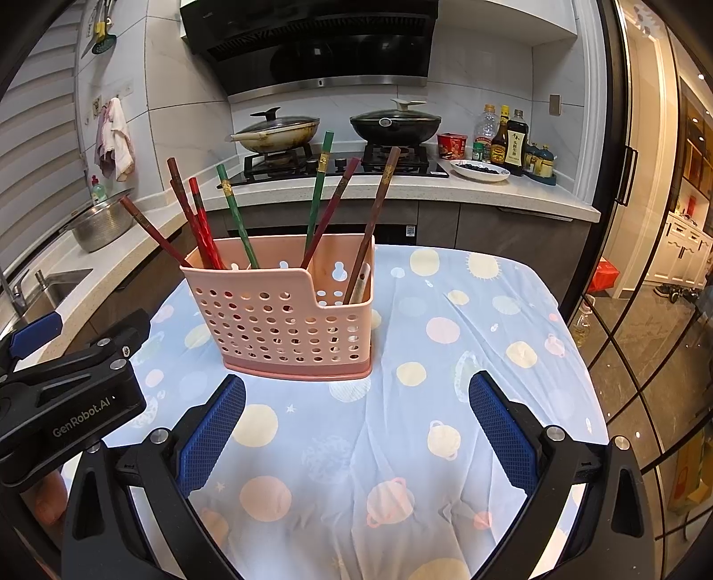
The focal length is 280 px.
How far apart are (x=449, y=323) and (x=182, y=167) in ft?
3.336

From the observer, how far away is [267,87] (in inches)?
35.40

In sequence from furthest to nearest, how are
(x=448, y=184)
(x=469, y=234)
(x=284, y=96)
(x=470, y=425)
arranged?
(x=284, y=96) → (x=469, y=234) → (x=448, y=184) → (x=470, y=425)

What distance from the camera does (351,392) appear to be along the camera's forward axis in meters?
0.286

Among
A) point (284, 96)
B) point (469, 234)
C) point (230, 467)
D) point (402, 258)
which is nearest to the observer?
point (230, 467)

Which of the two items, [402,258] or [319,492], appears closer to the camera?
[319,492]

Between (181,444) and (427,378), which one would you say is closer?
(181,444)

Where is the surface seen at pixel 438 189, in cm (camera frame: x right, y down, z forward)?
(21.2, -29.1, 67.1)

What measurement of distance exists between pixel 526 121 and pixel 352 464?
4.814ft

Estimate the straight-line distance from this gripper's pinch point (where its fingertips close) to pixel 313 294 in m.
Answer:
0.112

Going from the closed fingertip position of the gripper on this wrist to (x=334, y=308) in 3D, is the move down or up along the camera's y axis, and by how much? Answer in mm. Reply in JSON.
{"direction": "up", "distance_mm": 29}

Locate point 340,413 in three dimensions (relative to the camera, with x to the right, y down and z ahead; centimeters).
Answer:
(-1.8, 11.5, 26.5)

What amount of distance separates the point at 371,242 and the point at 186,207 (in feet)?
0.639

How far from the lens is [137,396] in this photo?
0.234 feet

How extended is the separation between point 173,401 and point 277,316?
0.610 feet

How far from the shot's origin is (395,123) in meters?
0.707

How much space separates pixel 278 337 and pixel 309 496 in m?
0.155

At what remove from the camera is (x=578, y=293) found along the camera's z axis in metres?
0.850

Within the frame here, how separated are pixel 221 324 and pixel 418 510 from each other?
0.856 feet

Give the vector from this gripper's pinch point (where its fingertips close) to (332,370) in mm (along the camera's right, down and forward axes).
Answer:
(-29, 39, 164)

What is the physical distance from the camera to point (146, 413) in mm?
244

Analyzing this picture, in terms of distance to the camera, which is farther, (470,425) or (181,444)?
(470,425)

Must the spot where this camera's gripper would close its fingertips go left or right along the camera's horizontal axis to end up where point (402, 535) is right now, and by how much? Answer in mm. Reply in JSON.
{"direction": "right", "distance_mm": 36}

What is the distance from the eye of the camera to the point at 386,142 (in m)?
0.808

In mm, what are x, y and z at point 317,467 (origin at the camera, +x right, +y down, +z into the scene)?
(-37, 154, 219)

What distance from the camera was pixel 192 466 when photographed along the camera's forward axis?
2.44 inches

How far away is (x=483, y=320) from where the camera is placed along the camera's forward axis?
0.365 m
